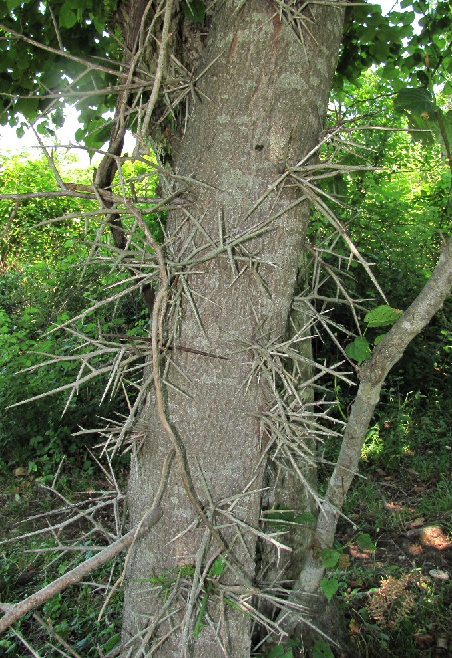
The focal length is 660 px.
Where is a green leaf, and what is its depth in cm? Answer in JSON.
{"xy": [200, 617], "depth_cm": 112.9}
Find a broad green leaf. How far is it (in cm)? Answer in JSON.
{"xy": [415, 102], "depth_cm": 138.6}
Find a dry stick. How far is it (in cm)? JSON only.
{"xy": [168, 427], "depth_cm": 110.2}
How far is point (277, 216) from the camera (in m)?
1.214
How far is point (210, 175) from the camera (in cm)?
123.1
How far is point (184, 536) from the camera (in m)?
1.222
